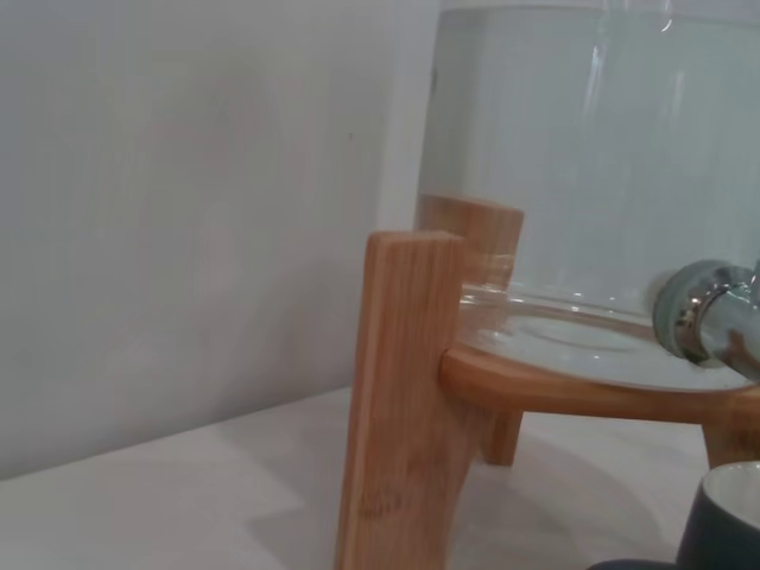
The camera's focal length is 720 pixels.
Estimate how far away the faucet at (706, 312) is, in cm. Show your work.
Physical span ~ 3.4 cm
Endpoints: (706, 260), (706, 366)
Apparent span = 366 - 260 = 106 px
Distance from the camera = focal length * physical span / apparent span = 720 * 3.4 / 106 = 23.1 cm
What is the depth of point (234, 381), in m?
0.435
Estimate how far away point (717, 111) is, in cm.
22.6
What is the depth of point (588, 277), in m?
0.249
